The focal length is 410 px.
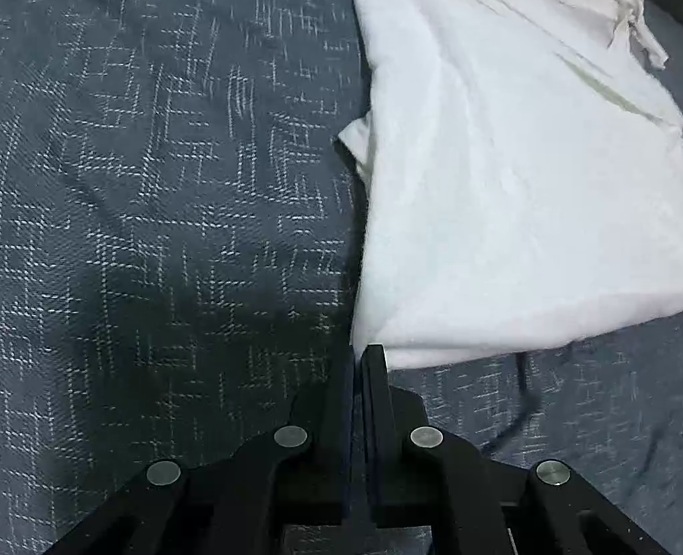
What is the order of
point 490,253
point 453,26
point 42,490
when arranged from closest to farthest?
point 42,490 → point 490,253 → point 453,26

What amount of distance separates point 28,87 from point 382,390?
15.8 cm

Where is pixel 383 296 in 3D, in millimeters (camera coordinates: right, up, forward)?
(15, -7, 147)

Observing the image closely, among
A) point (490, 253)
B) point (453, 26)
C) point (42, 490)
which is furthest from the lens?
point (453, 26)

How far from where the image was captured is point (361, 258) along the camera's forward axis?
0.155 m

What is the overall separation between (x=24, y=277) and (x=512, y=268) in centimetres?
19.5

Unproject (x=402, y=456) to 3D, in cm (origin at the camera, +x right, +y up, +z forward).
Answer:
(1.2, -3.8, 7.9)

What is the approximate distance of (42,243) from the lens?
10.5 cm

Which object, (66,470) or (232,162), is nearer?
(66,470)

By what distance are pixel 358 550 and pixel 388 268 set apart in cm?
11.2

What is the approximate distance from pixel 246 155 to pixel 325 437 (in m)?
0.102

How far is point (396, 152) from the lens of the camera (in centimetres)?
16.4

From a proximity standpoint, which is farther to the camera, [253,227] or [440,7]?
[440,7]

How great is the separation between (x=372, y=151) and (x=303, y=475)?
12.7 cm

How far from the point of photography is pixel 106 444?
4.17 inches

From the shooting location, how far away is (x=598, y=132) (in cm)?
25.3

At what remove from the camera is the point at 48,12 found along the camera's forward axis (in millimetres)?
110

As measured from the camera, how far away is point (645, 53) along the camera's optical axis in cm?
44.7

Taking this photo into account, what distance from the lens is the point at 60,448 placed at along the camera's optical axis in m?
0.098

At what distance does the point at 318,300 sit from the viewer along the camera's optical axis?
0.146m

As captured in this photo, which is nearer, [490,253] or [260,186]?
[260,186]

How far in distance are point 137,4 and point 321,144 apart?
10.4 centimetres

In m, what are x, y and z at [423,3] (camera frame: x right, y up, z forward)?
(0.049, 0.163, 0.201)
